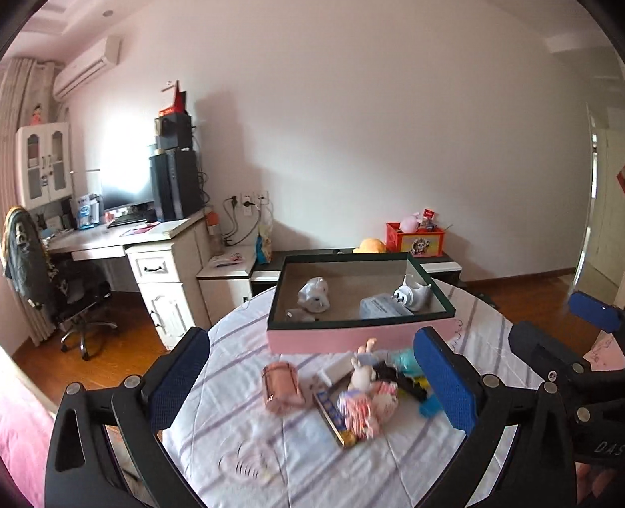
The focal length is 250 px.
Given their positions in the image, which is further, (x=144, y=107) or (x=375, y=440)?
(x=144, y=107)

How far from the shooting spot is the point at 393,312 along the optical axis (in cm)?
36.9

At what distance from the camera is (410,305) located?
0.400 m

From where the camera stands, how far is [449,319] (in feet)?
1.063

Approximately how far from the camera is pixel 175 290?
1076 millimetres

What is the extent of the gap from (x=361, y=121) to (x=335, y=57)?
0.461 metres

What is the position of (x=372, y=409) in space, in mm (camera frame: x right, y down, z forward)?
(60, 153, 203)

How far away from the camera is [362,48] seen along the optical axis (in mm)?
1126

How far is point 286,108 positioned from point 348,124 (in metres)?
0.379

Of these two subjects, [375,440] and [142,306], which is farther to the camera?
[142,306]

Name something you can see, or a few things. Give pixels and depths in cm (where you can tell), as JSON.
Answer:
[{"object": "desk", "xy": [155, 250], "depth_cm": 98.6}, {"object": "clear case", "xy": [378, 306]}, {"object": "plush doll", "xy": [367, 398], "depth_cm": 21.2}, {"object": "clear bottle", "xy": [298, 314]}, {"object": "pink box", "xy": [339, 338], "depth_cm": 33.1}, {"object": "pink cup", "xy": [283, 384], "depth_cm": 25.0}]

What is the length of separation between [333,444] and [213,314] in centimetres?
127.6

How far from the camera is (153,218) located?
4.012 feet

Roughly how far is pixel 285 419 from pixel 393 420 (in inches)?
4.93

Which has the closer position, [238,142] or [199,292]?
[199,292]

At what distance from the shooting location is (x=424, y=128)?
131.7 cm

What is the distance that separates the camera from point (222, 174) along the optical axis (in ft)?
4.615

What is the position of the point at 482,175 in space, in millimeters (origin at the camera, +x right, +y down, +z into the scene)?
(1232, -572, 1412)
